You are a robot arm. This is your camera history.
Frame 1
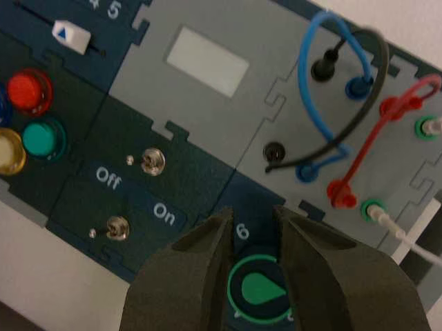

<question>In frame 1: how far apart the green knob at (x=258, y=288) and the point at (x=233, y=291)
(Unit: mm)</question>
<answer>Around 15 mm, point to point.</answer>
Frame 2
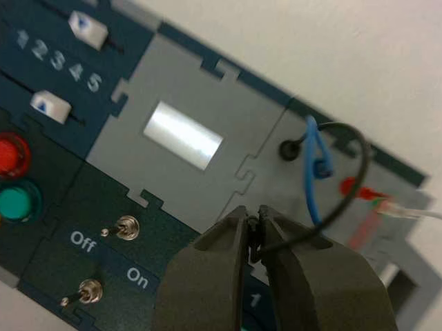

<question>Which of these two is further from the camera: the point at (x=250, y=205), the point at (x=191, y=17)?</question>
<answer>The point at (x=191, y=17), it's more distant.</answer>
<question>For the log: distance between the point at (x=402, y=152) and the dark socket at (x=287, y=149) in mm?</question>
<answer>That's roughly 140 mm.</answer>
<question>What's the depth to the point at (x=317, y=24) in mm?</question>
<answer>It's about 256 mm away.</answer>
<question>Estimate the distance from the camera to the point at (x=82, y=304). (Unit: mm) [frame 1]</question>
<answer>Looks like 317 mm.</answer>
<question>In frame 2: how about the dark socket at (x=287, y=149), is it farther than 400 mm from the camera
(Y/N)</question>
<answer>N.</answer>
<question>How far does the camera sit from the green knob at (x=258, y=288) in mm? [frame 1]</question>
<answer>168 mm from the camera.</answer>
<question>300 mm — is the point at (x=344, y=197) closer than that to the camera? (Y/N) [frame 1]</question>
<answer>Y.</answer>
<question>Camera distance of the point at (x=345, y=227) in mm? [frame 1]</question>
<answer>175 mm or so.</answer>
